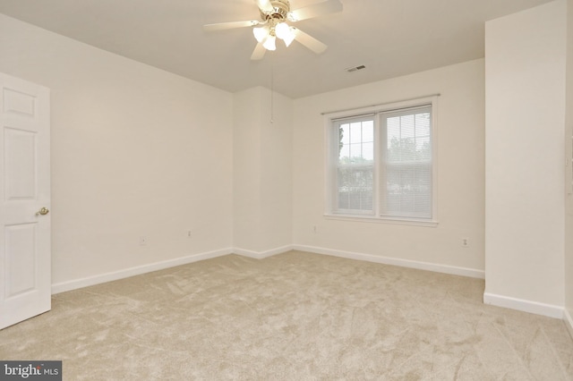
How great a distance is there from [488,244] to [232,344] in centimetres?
253

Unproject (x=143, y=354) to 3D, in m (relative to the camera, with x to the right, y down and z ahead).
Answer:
(-0.96, 1.10, 1.94)

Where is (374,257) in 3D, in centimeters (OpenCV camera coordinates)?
(134, 101, 439)

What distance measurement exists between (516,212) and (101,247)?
4363mm

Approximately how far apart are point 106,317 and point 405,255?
3.67m

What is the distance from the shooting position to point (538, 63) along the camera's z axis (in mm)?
2590

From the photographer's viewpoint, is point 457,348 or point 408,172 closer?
point 457,348

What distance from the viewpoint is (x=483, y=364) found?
1.85m

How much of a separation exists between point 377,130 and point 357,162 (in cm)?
59

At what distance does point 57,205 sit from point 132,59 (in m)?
1.95

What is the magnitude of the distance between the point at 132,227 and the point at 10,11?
242cm

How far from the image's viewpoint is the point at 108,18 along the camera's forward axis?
2.76 m

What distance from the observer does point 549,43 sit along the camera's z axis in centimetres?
256

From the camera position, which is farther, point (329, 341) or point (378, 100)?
point (378, 100)

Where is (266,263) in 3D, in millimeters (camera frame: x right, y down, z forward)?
(-300, 1088, 4320)

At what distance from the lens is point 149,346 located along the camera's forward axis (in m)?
2.04

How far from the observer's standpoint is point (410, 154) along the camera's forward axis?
4195 millimetres

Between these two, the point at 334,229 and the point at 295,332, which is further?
the point at 334,229

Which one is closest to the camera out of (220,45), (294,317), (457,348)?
(457,348)

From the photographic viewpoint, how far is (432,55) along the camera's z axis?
3.50 metres

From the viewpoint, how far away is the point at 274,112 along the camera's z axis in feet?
16.1

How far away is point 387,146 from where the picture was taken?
4.42 m

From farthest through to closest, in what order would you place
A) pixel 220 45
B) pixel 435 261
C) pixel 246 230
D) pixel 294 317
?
1. pixel 246 230
2. pixel 435 261
3. pixel 220 45
4. pixel 294 317
